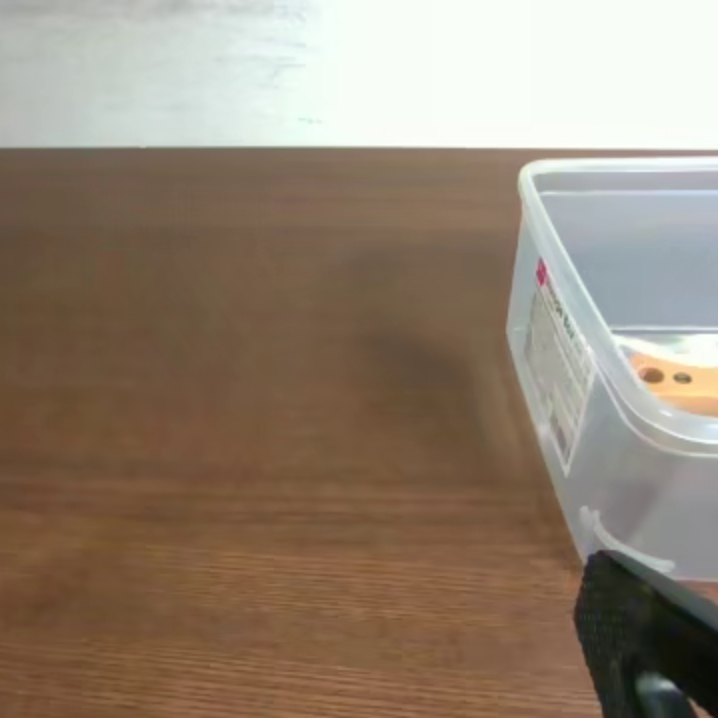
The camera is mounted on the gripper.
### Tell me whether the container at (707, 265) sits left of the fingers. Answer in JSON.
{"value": false}

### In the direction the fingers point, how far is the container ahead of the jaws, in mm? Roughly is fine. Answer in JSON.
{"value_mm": 258}

